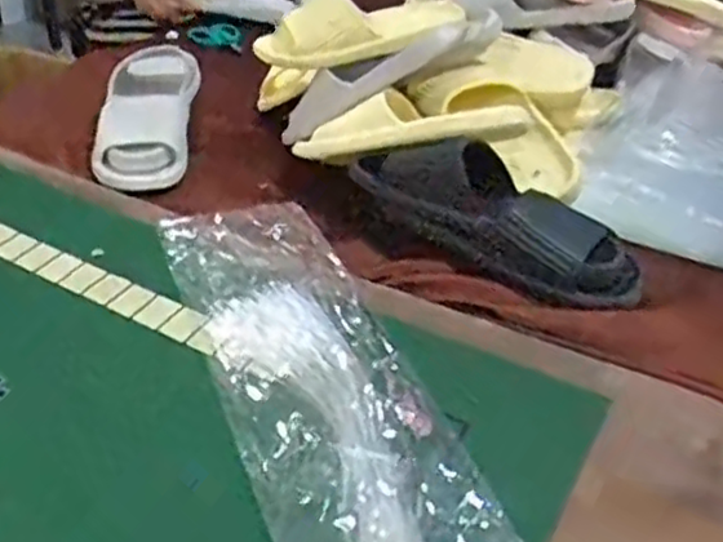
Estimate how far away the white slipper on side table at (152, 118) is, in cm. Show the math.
Endpoints: (156, 45), (133, 192)
Real size: about 18.1 cm
Apparent size = sqrt((156 - 133)^2 + (192 - 45)^2) = 149 px
Focal length: about 830 px
Distance = focal length * real size / apparent size = 830 * 18.1 / 149 = 100.8 cm
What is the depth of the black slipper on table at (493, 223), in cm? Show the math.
Endpoints: (366, 156), (634, 306)
Real size: about 29.4 cm
Apparent size = sqrt((634 - 366)^2 + (306 - 156)^2) = 307 px
Distance = focal length * real size / apparent size = 830 * 29.4 / 307 = 79.5 cm
